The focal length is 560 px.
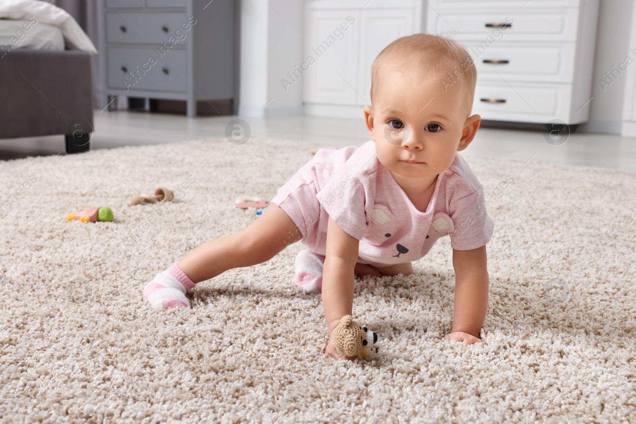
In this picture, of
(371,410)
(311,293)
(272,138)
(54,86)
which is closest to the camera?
(371,410)

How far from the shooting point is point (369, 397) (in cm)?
53

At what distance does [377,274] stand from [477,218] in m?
0.23

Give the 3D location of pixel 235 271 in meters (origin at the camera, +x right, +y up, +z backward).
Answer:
(-0.13, -0.09, -0.86)

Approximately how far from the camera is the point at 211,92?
3.60 metres

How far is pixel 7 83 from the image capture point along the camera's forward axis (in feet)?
6.02

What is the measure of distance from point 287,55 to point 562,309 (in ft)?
10.8

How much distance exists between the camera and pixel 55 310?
0.70 meters

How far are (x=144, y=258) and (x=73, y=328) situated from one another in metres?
0.27

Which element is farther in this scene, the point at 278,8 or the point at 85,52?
the point at 278,8

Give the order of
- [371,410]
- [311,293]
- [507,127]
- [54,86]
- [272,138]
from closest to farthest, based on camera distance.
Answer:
[371,410] → [311,293] → [54,86] → [272,138] → [507,127]

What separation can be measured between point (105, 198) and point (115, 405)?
92cm

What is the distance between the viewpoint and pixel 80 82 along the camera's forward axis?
6.83ft

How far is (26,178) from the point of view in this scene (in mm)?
1519

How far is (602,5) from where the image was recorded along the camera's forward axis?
3.00 metres

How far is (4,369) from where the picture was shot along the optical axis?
0.55 metres

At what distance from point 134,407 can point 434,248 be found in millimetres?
674

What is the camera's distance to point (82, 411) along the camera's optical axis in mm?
487

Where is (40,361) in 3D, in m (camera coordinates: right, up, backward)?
(-0.28, -0.15, -0.57)

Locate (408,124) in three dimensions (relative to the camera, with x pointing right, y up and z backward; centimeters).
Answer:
(10, 9, -60)

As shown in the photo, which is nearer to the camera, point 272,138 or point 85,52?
point 85,52

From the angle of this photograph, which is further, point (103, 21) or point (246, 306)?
point (103, 21)

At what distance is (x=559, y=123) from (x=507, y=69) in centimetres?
40
